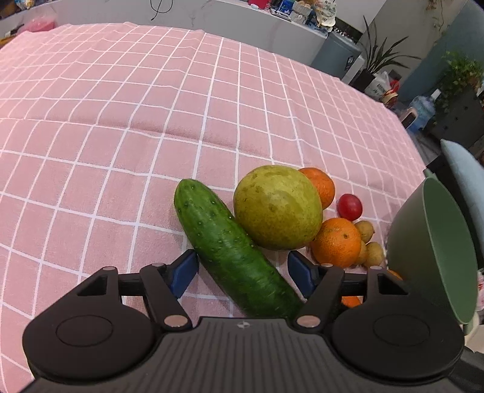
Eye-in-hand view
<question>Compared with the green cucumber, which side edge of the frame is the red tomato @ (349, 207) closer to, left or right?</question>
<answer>right</answer>
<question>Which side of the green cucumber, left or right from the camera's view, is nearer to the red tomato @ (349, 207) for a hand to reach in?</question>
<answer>right</answer>
